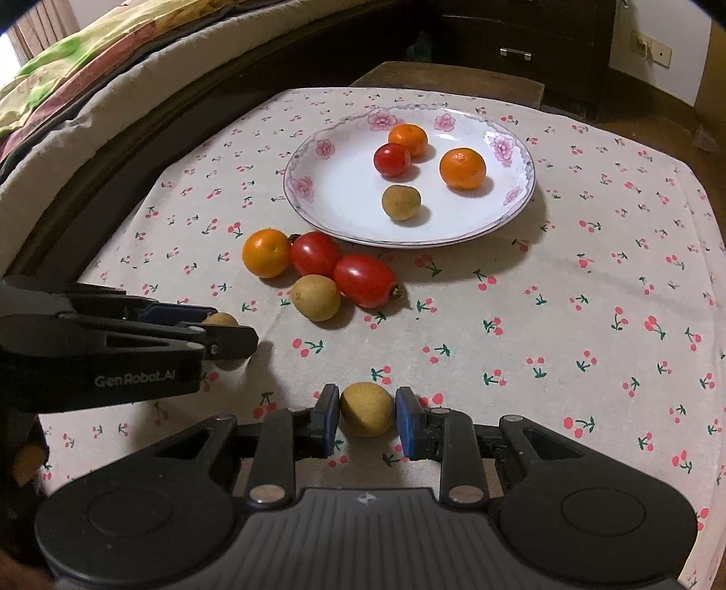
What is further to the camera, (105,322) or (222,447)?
(105,322)

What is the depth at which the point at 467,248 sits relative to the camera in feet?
0.697

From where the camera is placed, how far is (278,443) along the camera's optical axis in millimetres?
76

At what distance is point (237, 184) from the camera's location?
0.294 meters

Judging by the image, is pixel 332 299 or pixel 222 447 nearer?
pixel 222 447

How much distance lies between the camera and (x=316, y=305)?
185mm

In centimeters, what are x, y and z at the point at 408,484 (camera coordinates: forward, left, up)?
(15.0, -2.0, -8.2)

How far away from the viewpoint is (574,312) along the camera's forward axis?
0.179m

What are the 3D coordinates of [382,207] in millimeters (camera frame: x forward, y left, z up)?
(238, -12, 79)

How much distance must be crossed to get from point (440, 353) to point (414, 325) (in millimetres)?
23

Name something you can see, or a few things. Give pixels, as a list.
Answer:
- bed (67, 90)

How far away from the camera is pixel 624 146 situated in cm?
25.0

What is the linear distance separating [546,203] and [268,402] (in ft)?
0.800

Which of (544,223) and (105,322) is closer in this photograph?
(105,322)

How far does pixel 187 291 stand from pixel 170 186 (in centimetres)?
16.8

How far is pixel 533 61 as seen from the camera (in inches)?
26.74

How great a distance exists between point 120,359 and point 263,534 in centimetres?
7.9

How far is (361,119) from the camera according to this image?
274 mm
